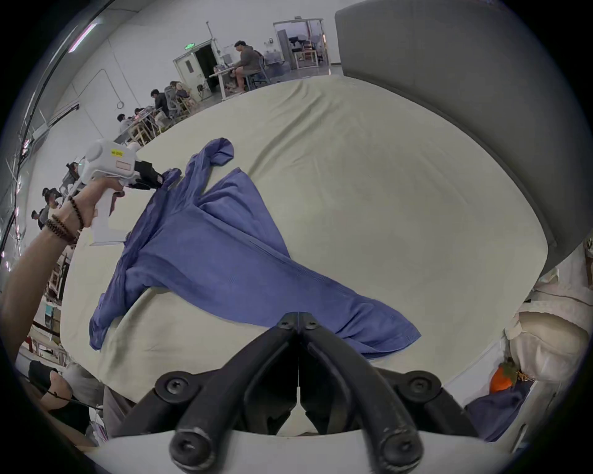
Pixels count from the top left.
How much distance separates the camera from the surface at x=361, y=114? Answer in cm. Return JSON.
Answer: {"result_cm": 39.1}
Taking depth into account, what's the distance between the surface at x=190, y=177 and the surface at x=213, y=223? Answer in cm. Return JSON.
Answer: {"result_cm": 18.7}
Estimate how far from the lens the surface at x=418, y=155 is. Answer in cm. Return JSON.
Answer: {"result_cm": 26.9}
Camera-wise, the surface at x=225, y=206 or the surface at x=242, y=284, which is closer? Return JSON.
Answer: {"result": "surface at x=242, y=284"}
